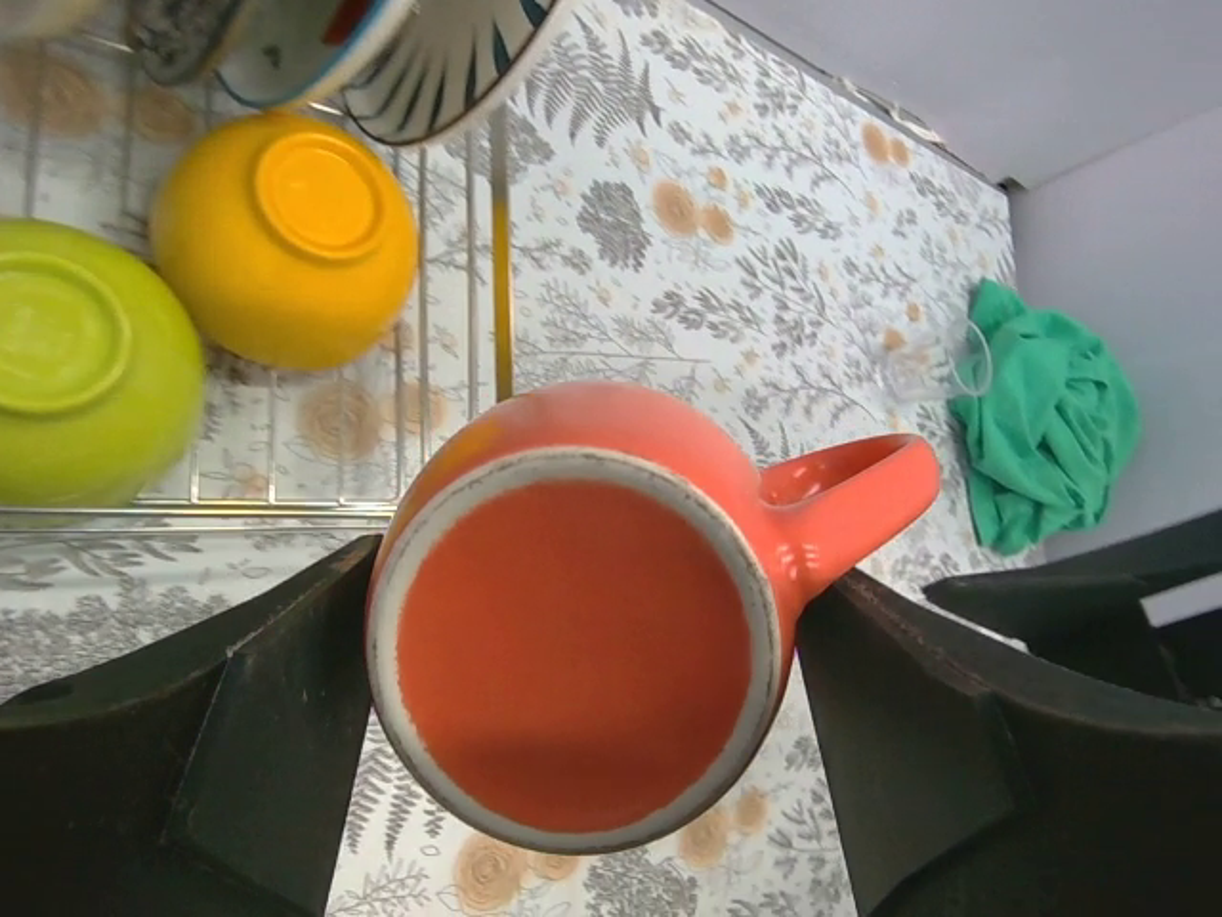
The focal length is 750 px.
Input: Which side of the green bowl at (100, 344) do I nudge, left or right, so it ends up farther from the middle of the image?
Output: right
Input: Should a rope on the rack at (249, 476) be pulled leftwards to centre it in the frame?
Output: no
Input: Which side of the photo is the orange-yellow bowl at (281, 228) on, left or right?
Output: left
